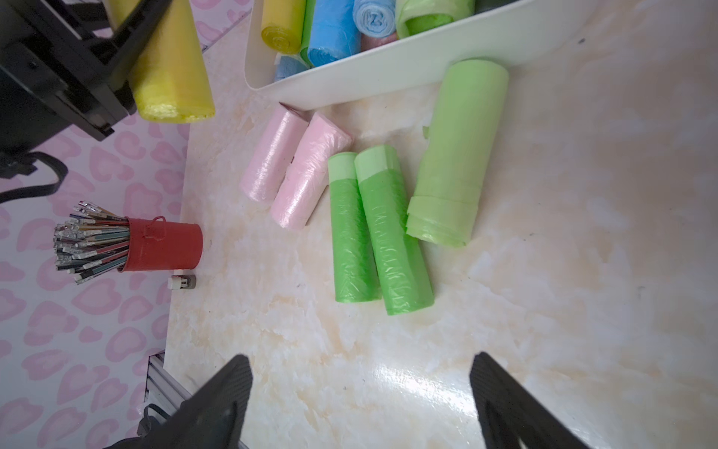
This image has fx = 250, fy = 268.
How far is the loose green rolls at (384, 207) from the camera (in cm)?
21.2
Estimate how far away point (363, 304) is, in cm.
28.2
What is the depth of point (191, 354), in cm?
50.9
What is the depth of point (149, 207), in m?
0.62
